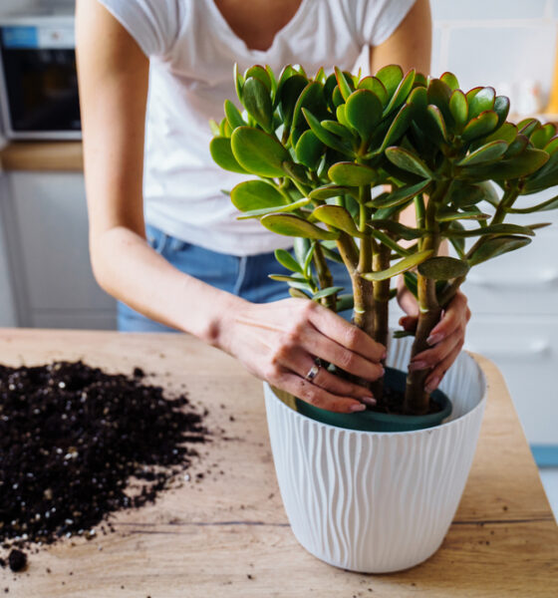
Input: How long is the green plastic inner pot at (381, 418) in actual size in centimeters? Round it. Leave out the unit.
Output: 16
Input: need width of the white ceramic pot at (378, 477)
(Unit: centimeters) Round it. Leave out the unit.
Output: 23
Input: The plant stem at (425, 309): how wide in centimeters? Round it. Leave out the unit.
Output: 2
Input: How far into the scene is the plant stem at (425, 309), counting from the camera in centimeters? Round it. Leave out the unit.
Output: 104
